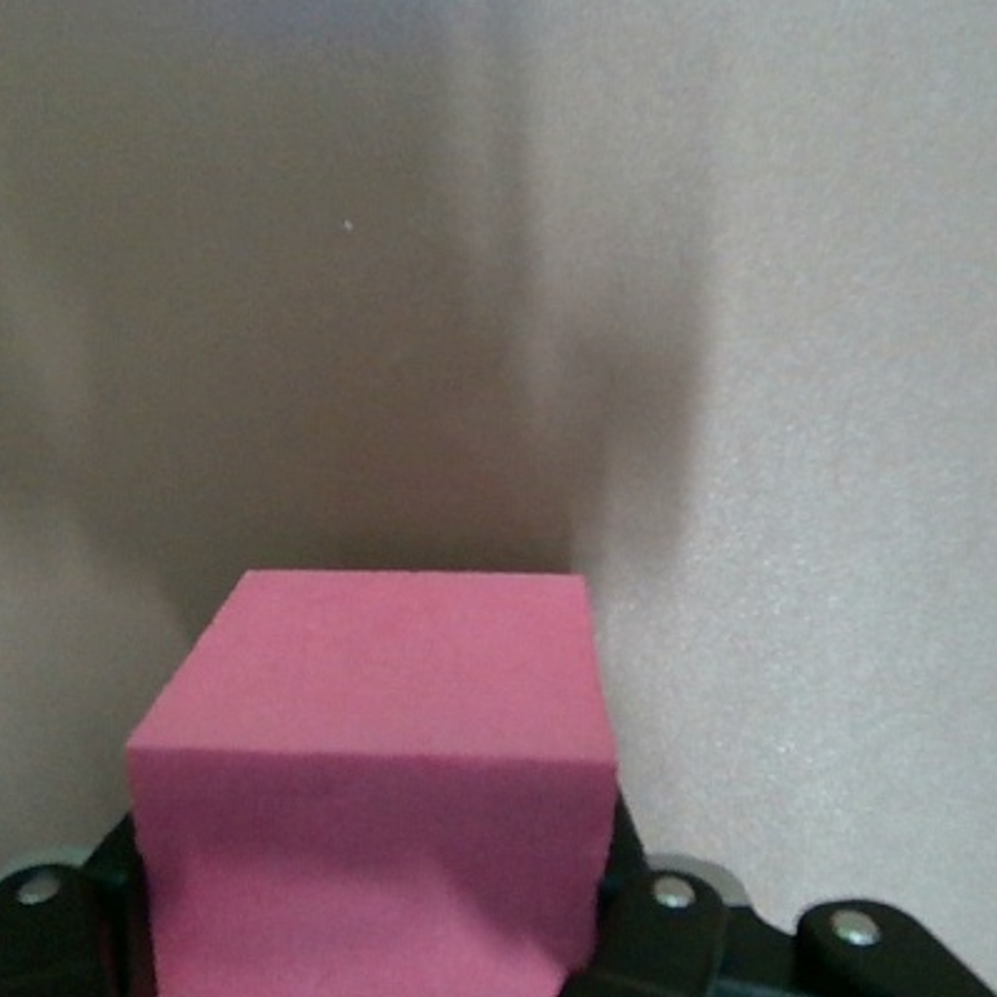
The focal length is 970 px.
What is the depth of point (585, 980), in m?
0.091
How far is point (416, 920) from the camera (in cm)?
12.2
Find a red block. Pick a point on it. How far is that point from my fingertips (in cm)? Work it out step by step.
Where the fingertips would meet: at (391, 831), depth: about 16.4 cm
Red block: at (376, 755), depth: about 11.6 cm
Forward = object depth - fingertip depth = 11.6 - 16.4 = -4.8 cm
Right of the fingertips: about 0.1 cm
Down from the fingertips: about -2.7 cm
Straight-line distance = sqrt(forward^2 + right^2 + down^2) = sqrt((-4.8)^2 + 0.1^2 + (-2.7)^2) = 5.5 cm
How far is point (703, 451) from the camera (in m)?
0.166
